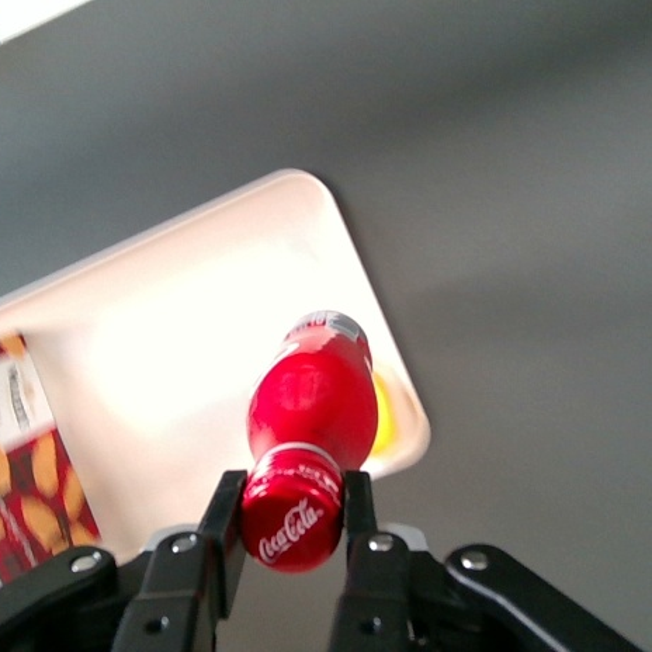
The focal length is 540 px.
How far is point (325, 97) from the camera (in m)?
0.428
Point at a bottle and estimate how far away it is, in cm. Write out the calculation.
Location: (311, 413)
Endpoints: (249, 437), (371, 445)
Size in pixels = √((371 − 249)² + (445 − 437)²) = 122 px
Real size ≈ 4.2 cm
Distance from the camera = focal length × real size ÷ size in pixels = 540 × 4.2 ÷ 122 = 18.6 cm
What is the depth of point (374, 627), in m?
0.077
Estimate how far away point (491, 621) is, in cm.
9.2
